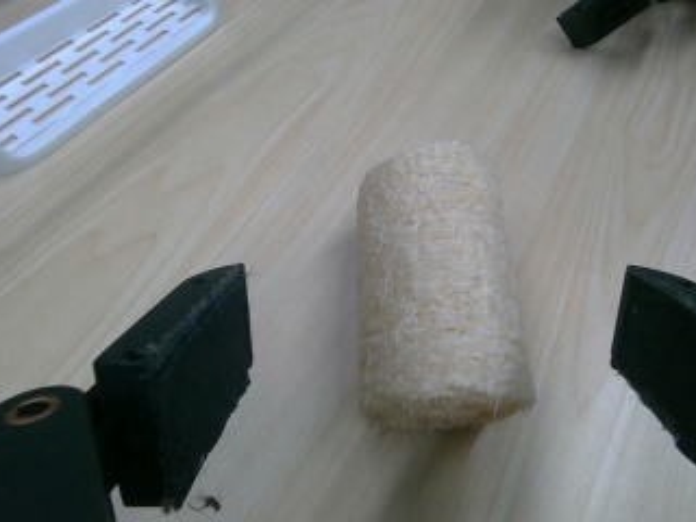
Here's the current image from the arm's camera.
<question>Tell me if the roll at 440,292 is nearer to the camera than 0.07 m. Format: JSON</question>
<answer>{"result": false}</answer>
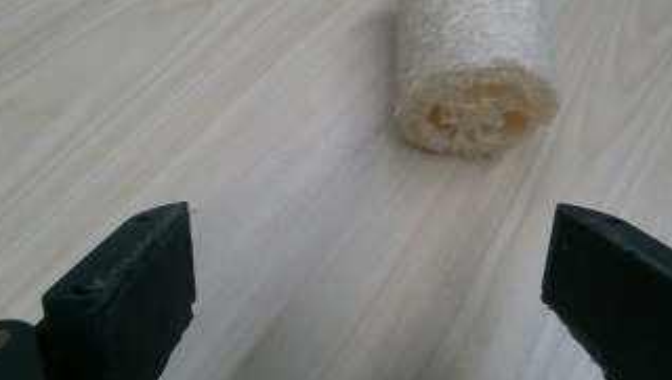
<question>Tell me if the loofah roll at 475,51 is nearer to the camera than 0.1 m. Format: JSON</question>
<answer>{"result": false}</answer>
